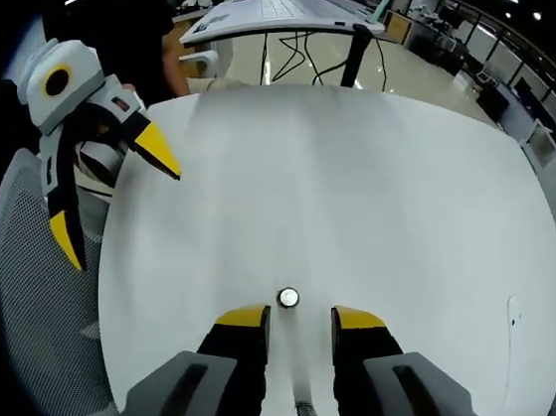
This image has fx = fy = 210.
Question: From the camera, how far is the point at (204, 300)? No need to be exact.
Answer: 0.18 m

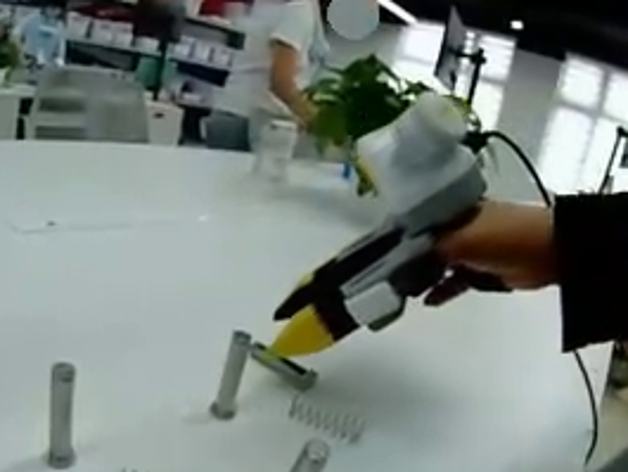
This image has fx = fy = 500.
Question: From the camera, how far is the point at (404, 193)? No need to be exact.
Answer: 0.31 m

